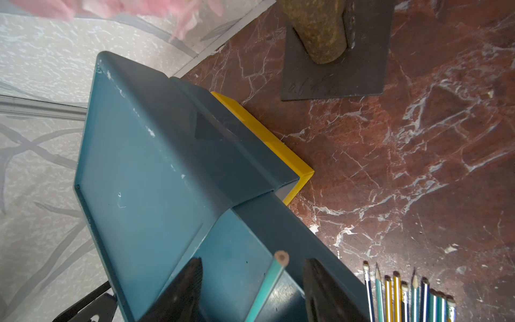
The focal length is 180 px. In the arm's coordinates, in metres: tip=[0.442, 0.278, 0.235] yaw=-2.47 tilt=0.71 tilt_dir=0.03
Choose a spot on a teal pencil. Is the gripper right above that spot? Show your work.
Teal pencil: pixel (378, 274)
Going straight down, the gripper lands at: (265, 253)
Error right in the picture ≈ 0.060 m
Error up in the picture ≈ -0.103 m
Picture right, in the arm's axes = (cos(yaw), sin(yaw)) = (cos(-2.47), sin(-2.47)) = (-0.783, -0.622)
Picture up, in the arm's axes = (-sin(yaw), cos(yaw)) = (0.622, -0.783)
Move = error right × picture right + error up × picture up = 0.060 × (-0.783, -0.622) + (-0.103) × (0.622, -0.783) = (-0.111, 0.043) m
New position = tip + move = (0.442, 0.278) + (-0.111, 0.043) = (0.331, 0.321) m
Distance to move = √((-0.111)² + 0.043²) = 0.119 m
Lined up (within 0.02 m)? 0.119 ≥ 0.02, so no
